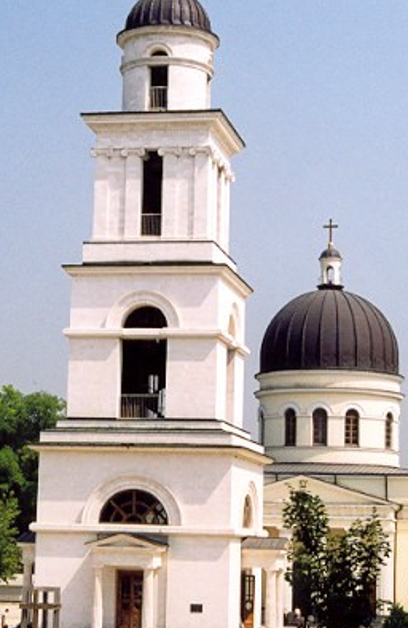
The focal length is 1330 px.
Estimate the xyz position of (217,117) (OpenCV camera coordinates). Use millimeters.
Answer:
(389, -5647, 37970)

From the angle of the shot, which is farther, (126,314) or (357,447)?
(357,447)

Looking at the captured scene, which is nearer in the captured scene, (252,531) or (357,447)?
(252,531)

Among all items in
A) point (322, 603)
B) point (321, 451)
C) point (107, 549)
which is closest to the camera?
point (322, 603)

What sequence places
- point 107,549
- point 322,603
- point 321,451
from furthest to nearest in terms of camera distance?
point 321,451, point 107,549, point 322,603

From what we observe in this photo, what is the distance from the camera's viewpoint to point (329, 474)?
190 ft

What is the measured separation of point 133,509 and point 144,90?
12.2m

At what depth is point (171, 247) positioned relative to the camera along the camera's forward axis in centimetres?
3771

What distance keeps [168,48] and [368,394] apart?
24.9 metres

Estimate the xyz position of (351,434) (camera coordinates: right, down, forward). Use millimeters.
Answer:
(6614, 5397, 59473)

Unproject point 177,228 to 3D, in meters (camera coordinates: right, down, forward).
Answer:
(-0.75, -2.44, 37.89)

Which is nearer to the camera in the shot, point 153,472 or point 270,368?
point 153,472

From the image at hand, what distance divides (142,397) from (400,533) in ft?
76.2

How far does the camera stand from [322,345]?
59.6m

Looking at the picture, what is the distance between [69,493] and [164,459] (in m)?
2.83

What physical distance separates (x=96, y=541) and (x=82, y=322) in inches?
242

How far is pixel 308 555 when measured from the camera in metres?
25.6

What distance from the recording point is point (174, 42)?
3886 centimetres

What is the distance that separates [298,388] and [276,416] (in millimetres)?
1937

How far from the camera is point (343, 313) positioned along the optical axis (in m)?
60.4

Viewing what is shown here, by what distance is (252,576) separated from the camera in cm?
3889

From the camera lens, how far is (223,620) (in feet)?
117

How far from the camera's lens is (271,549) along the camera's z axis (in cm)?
3806
